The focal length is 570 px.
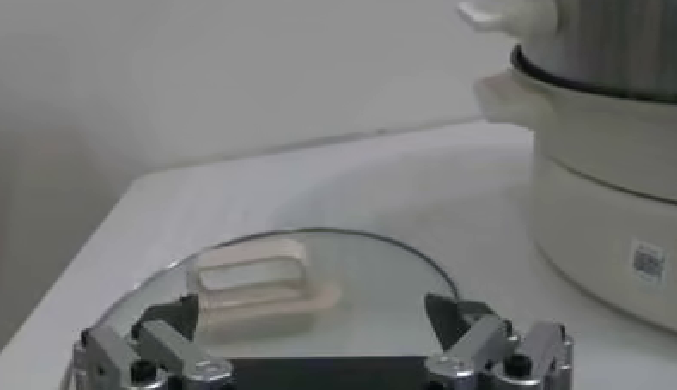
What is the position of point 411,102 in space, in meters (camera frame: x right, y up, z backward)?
(0.092, 0.119, -0.732)

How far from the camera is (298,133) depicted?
747 millimetres

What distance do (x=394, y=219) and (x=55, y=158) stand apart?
19.88 inches

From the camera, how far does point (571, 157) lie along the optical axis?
36.2 centimetres

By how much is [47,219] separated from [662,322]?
76.3 centimetres

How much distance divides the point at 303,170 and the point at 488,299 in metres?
0.32

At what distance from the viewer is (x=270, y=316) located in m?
0.41

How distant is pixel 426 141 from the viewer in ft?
2.30

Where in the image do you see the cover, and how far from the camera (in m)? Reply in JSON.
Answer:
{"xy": [382, 263], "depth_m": 0.465}

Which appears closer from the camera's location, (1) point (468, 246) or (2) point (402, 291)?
(2) point (402, 291)

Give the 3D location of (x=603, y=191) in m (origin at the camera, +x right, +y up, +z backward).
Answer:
(0.154, 0.002, -0.346)

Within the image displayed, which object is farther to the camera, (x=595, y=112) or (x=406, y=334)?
(x=406, y=334)

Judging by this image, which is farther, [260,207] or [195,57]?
[195,57]

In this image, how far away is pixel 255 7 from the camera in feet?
2.23

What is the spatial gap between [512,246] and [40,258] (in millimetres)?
694

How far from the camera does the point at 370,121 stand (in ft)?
2.43

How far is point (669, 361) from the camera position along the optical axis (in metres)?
0.34

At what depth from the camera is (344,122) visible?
2.434ft
